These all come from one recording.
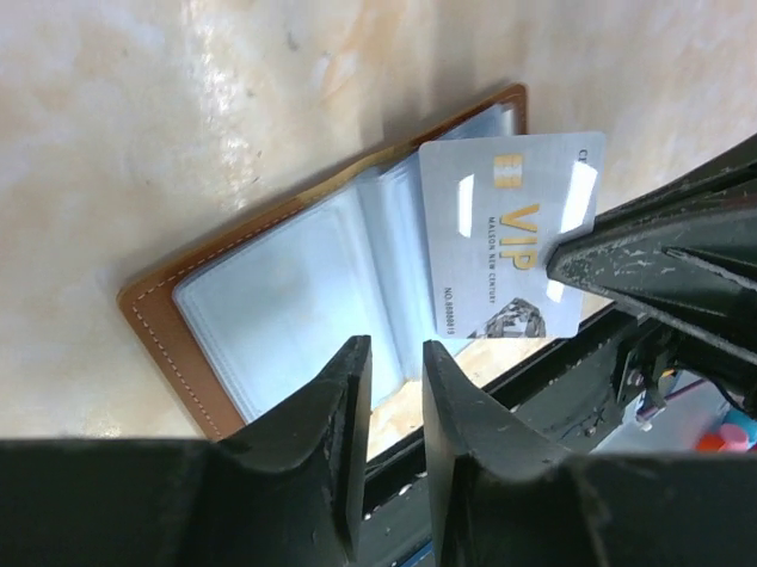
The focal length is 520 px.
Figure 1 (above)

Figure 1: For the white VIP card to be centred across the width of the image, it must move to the left.
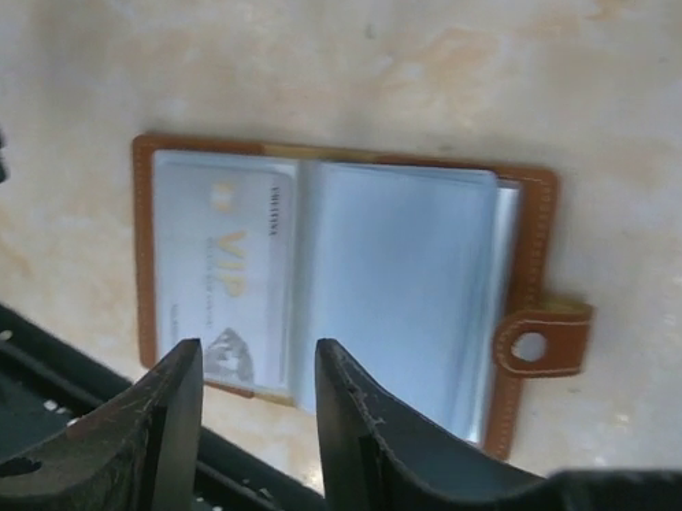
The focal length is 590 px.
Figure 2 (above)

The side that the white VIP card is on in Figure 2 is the left.
